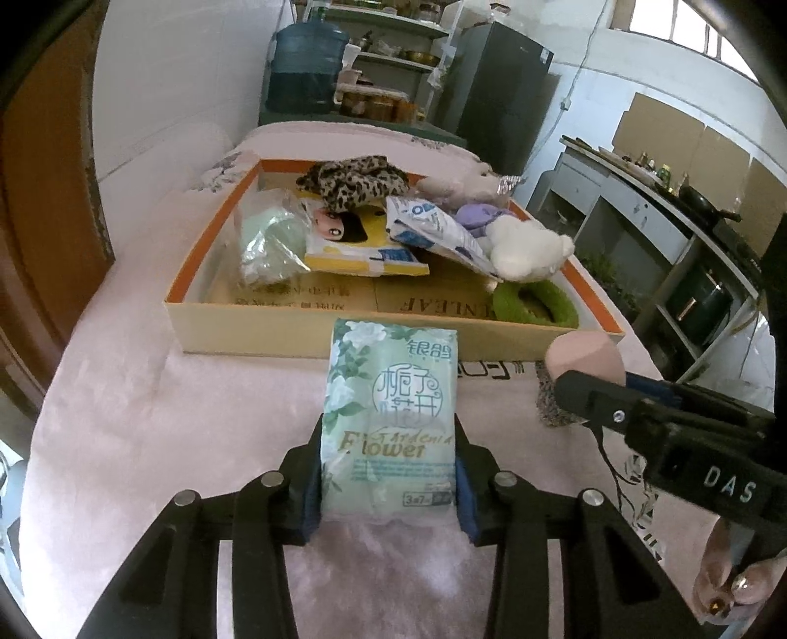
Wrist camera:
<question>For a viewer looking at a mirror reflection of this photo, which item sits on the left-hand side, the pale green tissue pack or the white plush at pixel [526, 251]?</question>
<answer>the white plush</answer>
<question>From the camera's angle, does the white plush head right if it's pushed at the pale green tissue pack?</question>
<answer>no</answer>
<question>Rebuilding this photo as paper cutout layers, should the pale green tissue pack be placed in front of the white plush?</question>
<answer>yes</answer>
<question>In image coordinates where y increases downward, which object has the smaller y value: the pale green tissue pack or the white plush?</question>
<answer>the white plush</answer>
